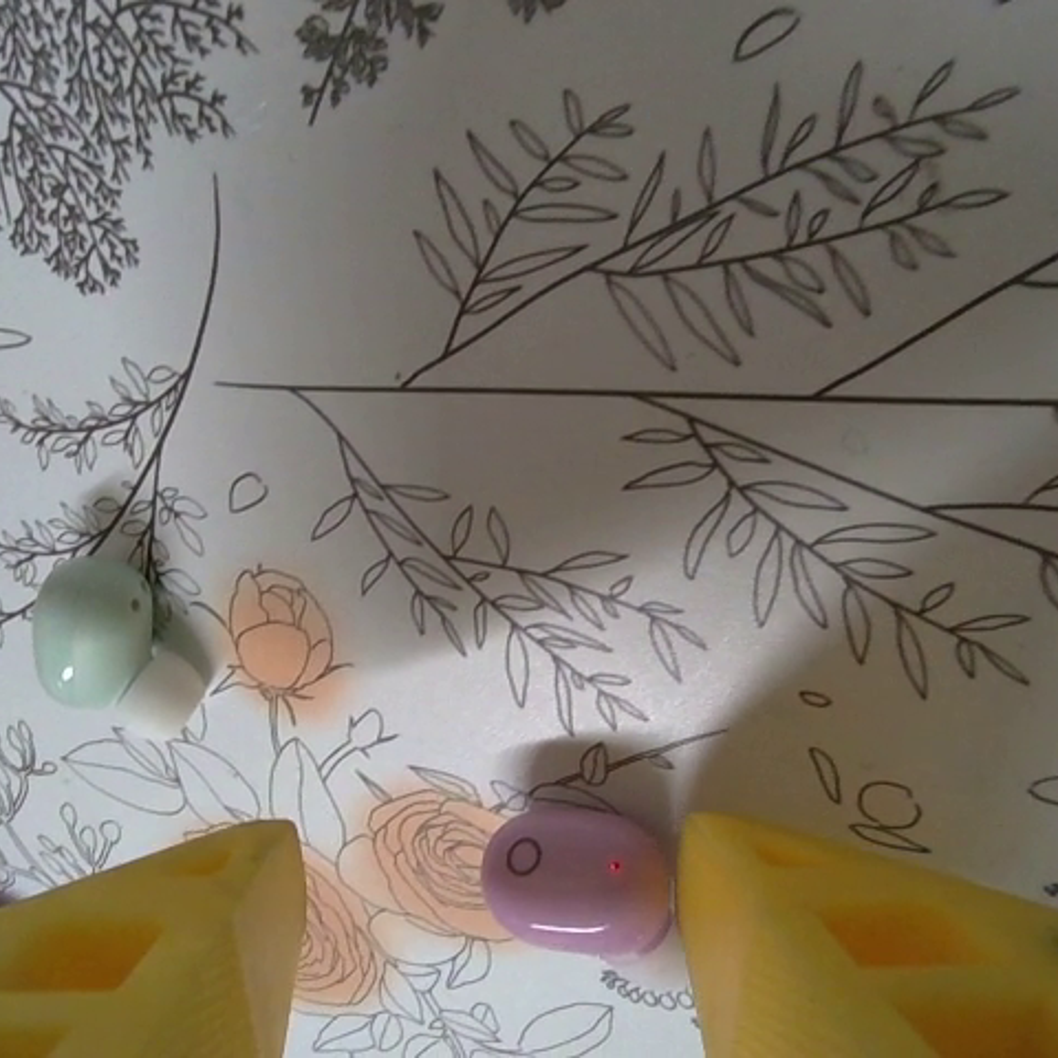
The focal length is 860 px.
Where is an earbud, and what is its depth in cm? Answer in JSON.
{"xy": [576, 878], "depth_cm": 9.5}
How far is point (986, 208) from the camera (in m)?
0.064
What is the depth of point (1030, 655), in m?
0.075
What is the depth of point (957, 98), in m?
0.062
